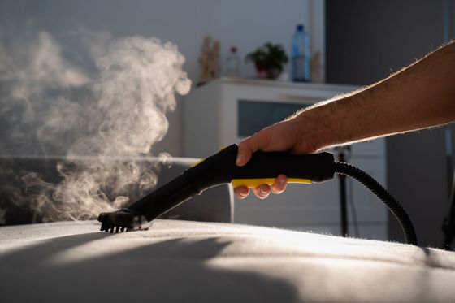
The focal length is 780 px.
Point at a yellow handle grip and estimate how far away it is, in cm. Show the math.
Pixel: (264, 182)
Endpoints: (231, 183), (310, 180)
Apparent size = √((310 − 231)² + (183 − 180)²) = 79 px
Actual size ≈ 10.4 cm
Depth = focal length × actual size ÷ apparent size = 780 × 10.4 ÷ 79 = 102.7 cm
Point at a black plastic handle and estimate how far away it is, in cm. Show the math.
Pixel: (261, 168)
Endpoints: (186, 171), (334, 165)
Apparent size = √((334 − 186)² + (171 − 165)²) = 148 px
Actual size ≈ 19.3 cm
Depth = focal length × actual size ÷ apparent size = 780 × 19.3 ÷ 148 = 101.7 cm
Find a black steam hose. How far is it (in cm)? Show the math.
Pixel: (382, 196)
Endpoints: (336, 162), (417, 243)
Apparent size = √((417 − 336)² + (243 − 162)²) = 115 px
Actual size ≈ 16.0 cm
Depth = focal length × actual size ÷ apparent size = 780 × 16.0 ÷ 115 = 108.5 cm
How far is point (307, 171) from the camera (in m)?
1.025
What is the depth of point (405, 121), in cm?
105.4
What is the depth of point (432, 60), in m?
1.005
